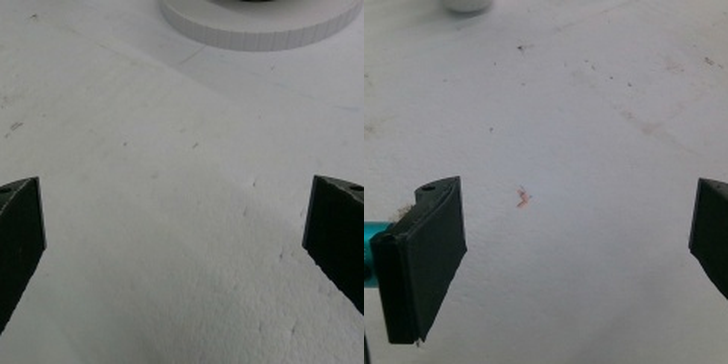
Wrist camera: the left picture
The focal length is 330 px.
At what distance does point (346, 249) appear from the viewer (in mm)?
92

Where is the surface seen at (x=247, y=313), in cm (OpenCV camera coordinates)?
(2.9, 5.8, 15.1)

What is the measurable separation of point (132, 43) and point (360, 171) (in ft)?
0.62

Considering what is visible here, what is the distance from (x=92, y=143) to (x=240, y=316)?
0.13 m

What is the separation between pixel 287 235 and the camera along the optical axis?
17.2cm

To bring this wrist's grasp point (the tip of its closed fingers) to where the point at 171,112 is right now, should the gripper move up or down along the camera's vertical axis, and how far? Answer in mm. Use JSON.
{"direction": "up", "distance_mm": 52}

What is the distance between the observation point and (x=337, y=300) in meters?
0.15

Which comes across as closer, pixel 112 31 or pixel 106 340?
pixel 106 340

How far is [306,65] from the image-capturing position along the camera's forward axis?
244 mm

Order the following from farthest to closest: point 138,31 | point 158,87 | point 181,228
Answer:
point 138,31 > point 158,87 > point 181,228

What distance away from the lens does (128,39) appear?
0.27 m

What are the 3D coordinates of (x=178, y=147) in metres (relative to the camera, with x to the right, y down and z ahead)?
(-0.003, -0.021, 0.205)

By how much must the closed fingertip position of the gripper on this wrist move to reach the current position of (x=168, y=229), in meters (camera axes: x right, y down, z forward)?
(-0.001, 0.019, 0.061)

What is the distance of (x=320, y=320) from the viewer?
149mm

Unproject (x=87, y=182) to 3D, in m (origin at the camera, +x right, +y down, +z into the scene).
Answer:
(-0.056, 0.000, 0.191)

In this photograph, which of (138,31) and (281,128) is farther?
(138,31)

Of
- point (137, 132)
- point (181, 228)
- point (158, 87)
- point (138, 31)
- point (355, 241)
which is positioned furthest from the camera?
point (138, 31)

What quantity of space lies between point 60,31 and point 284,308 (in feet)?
0.91

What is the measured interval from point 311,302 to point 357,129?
112mm

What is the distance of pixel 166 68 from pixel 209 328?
0.590 ft

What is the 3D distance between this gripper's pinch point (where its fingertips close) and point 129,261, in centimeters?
6.5

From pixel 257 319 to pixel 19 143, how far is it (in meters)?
0.18

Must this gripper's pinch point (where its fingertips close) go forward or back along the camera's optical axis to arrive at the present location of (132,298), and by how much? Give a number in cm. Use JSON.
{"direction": "forward", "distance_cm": 4.1}

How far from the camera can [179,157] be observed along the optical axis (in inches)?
7.89

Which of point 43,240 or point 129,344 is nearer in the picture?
point 43,240

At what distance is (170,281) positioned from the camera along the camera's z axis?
159mm

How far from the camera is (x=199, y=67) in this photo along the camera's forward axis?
0.25 metres
